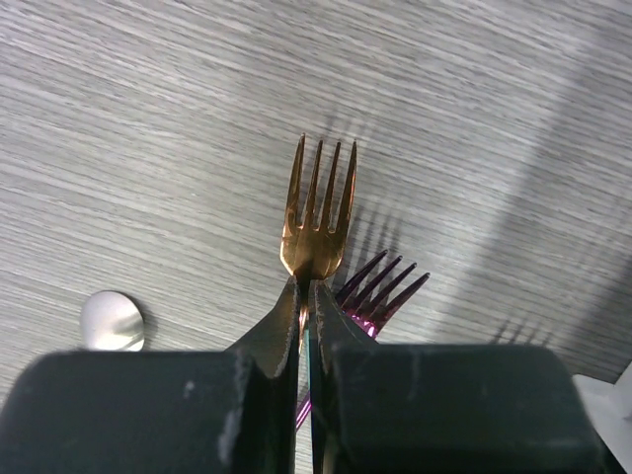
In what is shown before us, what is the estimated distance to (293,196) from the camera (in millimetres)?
137

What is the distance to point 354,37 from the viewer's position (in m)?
0.12

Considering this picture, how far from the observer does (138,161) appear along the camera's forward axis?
0.14m

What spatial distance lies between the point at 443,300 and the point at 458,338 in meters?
0.02

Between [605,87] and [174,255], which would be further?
[174,255]

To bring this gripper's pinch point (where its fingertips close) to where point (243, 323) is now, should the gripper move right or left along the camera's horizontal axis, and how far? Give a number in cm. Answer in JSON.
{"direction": "left", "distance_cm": 2.7}

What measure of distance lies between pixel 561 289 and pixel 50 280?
20.5 centimetres

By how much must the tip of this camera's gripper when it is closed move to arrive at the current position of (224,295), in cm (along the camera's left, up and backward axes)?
(3.4, -0.5, -0.8)

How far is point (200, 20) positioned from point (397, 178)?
81 mm

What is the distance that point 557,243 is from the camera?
5.49 inches

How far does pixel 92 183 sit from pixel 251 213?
0.06m

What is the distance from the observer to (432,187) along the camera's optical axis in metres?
0.14

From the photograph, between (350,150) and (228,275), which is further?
(228,275)

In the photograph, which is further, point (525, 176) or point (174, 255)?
point (174, 255)

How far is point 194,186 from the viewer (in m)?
0.14

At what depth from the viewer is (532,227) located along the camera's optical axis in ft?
0.45

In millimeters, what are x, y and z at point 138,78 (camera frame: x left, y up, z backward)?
(60, 54, -129)

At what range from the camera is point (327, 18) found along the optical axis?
0.12m

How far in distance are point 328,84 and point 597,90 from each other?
0.278 ft

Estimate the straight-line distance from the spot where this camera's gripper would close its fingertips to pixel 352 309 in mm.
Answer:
20

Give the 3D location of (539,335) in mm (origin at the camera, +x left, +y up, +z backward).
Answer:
(-89, -38, -154)

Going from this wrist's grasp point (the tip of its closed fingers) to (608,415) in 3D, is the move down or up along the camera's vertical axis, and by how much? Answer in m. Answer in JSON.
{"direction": "down", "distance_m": 0.054}

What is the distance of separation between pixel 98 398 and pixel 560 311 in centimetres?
16.4

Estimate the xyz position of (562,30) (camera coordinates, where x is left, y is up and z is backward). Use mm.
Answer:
(-74, 63, -115)

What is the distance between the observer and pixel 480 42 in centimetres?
11.8
